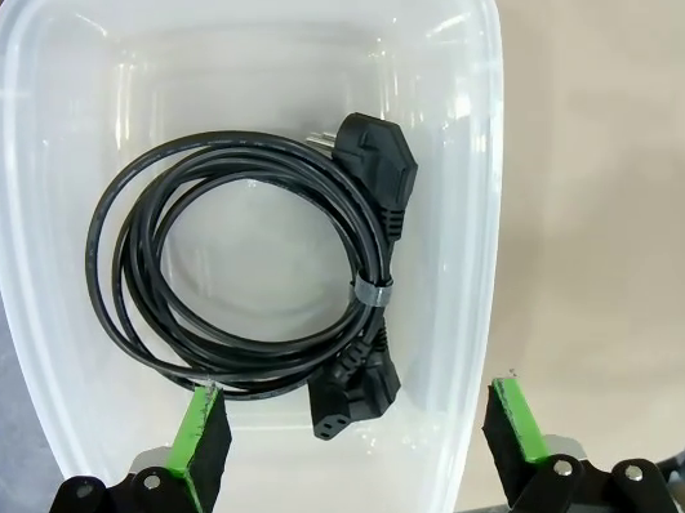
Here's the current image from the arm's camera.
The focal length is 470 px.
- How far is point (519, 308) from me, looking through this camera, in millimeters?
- 325 millimeters
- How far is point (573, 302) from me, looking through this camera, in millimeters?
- 329 millimeters
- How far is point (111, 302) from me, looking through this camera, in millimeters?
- 267 millimeters
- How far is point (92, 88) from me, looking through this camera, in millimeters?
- 222 millimeters
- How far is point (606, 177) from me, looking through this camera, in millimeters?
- 300 millimeters
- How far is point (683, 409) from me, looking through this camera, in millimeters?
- 387 millimeters
